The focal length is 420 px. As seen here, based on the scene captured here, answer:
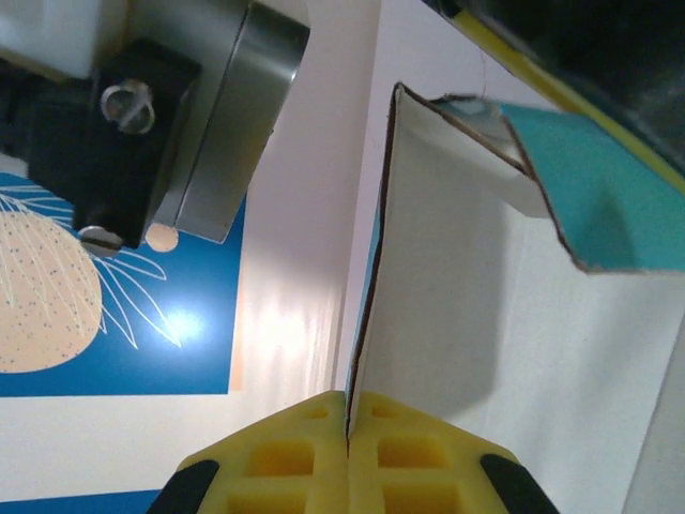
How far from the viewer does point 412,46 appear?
0.389 metres

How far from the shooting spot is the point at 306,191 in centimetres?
50.5

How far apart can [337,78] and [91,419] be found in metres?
0.486

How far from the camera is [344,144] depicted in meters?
0.508

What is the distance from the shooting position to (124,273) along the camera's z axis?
463 millimetres

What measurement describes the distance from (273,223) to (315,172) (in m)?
0.078

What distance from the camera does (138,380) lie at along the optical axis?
1.595ft

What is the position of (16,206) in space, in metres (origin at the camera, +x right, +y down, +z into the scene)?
(-0.332, -0.051, 0.423)

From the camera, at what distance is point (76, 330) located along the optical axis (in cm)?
45.8

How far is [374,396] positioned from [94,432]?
0.521 m

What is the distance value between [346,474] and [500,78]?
0.267 metres

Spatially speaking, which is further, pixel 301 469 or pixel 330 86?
pixel 330 86

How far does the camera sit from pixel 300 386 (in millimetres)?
544

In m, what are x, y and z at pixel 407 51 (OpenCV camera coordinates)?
(0.061, -0.195, 0.399)

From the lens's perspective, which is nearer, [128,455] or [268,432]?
[268,432]

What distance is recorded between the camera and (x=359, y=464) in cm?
6.3

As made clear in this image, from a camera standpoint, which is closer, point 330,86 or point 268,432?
point 268,432
